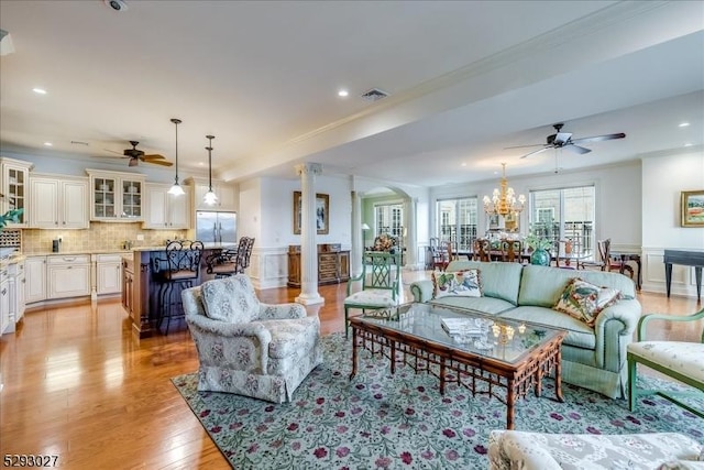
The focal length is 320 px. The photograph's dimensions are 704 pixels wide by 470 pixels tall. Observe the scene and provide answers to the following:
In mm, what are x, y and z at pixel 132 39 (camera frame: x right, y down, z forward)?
(-1845, -1646, 2686)

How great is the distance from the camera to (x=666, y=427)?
211cm

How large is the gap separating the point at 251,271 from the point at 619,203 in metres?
8.75

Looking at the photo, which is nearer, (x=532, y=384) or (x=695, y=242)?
(x=532, y=384)

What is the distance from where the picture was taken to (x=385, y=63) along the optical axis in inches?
120

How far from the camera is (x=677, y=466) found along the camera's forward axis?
0.76 m

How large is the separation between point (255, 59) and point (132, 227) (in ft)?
19.0

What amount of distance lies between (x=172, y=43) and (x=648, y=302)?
25.7 ft

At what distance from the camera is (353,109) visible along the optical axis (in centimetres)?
415

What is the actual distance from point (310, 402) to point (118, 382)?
5.88ft

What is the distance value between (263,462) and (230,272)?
348 centimetres

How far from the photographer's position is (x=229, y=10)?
235cm

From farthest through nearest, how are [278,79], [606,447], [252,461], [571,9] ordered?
[278,79] → [571,9] → [252,461] → [606,447]

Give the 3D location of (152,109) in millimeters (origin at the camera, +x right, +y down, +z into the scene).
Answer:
(-2593, -1629, 4148)

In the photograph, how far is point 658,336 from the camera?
372cm

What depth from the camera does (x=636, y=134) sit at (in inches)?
206

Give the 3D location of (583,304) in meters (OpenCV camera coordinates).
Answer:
(2.05, 0.61, 2.83)

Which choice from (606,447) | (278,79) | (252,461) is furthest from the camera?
(278,79)

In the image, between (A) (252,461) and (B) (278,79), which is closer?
(A) (252,461)

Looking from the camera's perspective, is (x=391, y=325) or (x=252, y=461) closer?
(x=252, y=461)

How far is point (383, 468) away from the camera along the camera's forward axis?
1761 mm

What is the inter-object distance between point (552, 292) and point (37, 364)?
206 inches

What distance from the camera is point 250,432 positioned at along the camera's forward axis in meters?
2.10
